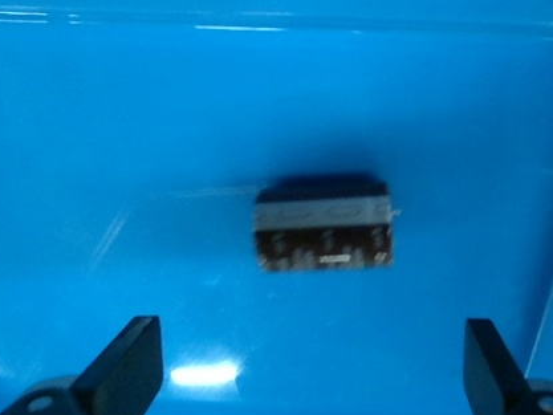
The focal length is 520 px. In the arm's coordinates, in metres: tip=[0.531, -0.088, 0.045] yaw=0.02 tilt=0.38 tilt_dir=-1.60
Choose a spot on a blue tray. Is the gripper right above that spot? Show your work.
Blue tray: pixel (112, 106)
Going straight down, the gripper lands at: (321, 251)
Offset right in the image ≈ -0.071 m
Offset up in the image ≈ 0.065 m
Image right, in the arm's axes = (cos(yaw), sin(yaw)) = (cos(0.02), sin(0.02)) = (1.000, 0.020)
Image up, in the arm's axes = (-sin(yaw), cos(yaw)) = (-0.020, 1.000)
Move = offset right * image right + offset up * image up = -0.071 * (1.000, 0.020) + 0.065 * (-0.020, 1.000) = (-0.072, 0.064) m
New position = tip + move = (0.531, -0.088) + (-0.072, 0.064) = (0.459, -0.024) m
Distance to move = sqrt((-0.072)^2 + 0.064^2) = 0.096 m
Lined up (within 0.02 m)? 0.096 >= 0.02, so no
